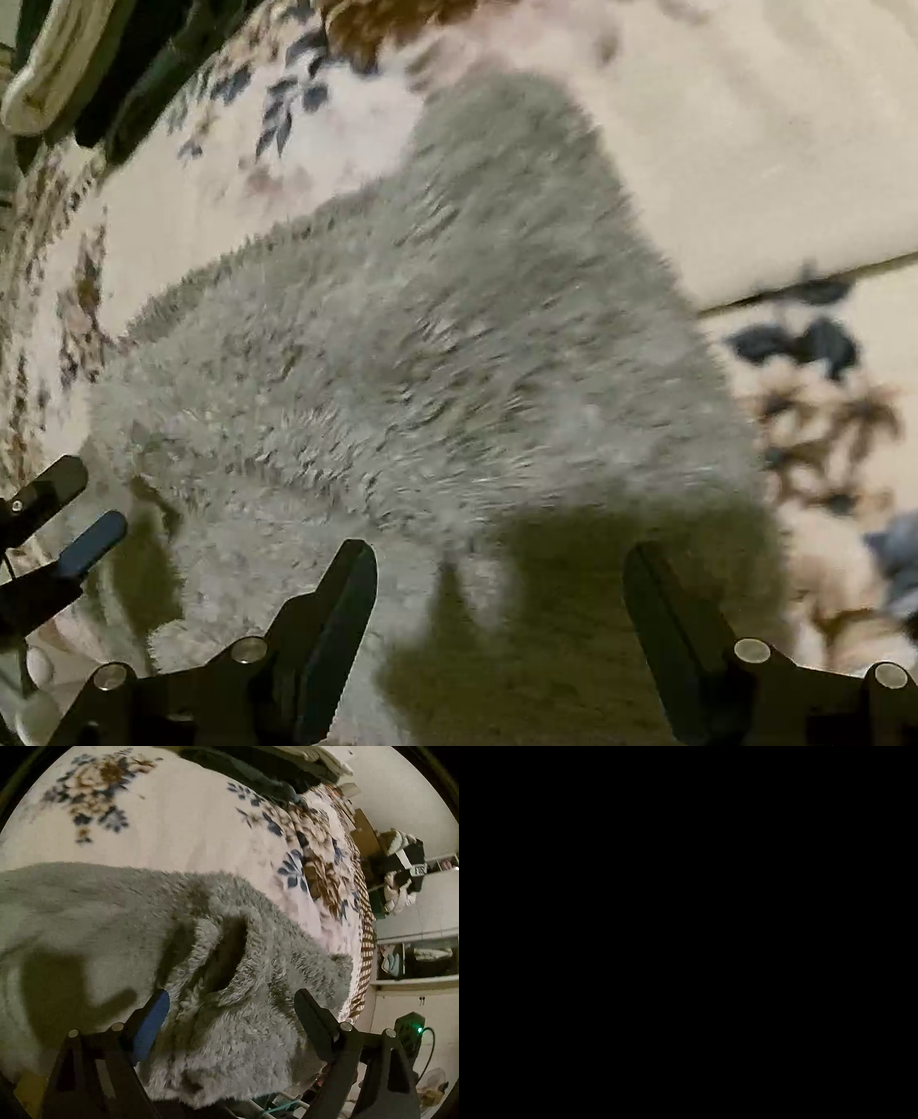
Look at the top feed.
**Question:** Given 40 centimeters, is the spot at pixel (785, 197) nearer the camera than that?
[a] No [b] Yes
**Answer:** b

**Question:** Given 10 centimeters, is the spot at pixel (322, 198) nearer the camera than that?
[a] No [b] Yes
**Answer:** a

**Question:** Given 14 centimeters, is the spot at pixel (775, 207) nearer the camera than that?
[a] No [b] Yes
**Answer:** a

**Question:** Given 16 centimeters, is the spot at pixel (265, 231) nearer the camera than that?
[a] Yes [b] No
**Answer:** b

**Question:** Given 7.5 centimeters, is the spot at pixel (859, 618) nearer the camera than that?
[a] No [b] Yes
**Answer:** a

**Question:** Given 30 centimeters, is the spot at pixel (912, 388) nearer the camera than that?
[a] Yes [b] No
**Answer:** a

